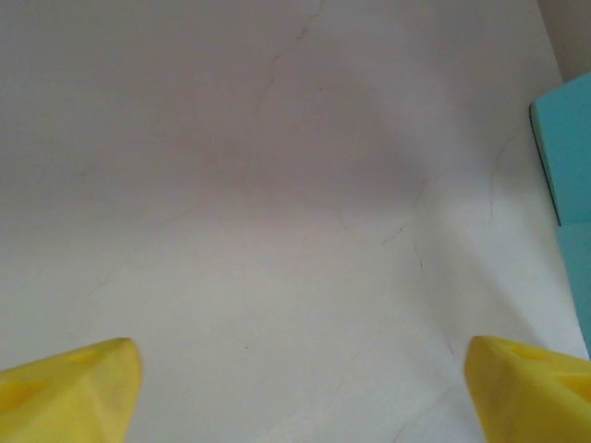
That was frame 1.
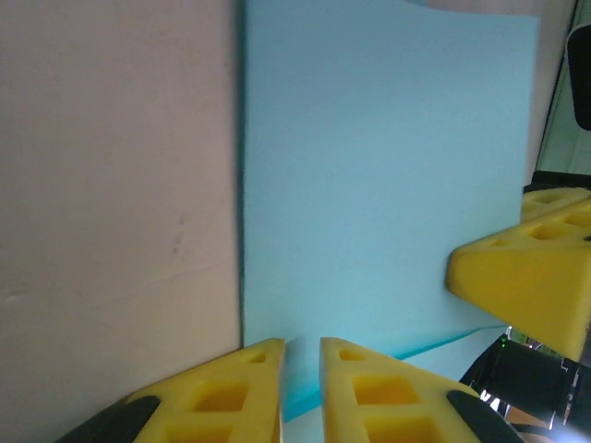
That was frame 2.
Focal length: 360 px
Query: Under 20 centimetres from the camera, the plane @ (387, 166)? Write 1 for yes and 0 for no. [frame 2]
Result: 1
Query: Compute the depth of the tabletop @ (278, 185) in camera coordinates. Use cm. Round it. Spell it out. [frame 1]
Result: twenty-five centimetres
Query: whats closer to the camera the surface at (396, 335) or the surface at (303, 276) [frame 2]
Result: the surface at (303, 276)
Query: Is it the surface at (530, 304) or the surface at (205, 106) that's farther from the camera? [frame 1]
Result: the surface at (530, 304)
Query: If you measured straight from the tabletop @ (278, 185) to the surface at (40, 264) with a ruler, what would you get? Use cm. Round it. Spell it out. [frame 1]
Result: fourteen centimetres
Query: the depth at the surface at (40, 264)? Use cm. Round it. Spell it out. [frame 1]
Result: seventeen centimetres
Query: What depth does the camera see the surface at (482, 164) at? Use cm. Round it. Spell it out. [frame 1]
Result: thirty-nine centimetres
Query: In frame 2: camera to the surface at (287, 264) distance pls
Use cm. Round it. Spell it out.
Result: nine centimetres
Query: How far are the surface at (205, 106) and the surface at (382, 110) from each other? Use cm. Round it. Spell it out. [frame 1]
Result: sixteen centimetres
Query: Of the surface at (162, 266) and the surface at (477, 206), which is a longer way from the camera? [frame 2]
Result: the surface at (477, 206)
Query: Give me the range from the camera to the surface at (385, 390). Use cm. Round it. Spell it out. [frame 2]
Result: seven centimetres
